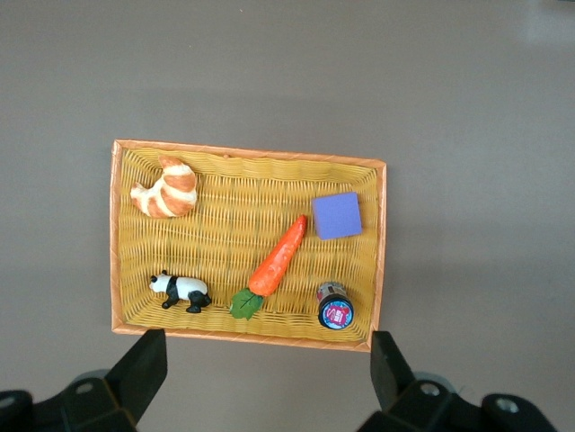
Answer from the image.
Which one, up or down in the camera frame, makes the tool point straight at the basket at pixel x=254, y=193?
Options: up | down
up
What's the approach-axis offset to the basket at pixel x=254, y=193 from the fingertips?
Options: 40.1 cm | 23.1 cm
40.1 cm
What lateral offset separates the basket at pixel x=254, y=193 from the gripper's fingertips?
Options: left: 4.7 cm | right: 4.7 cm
left: 4.7 cm
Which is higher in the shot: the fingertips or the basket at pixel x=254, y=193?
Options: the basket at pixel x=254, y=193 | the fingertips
the basket at pixel x=254, y=193
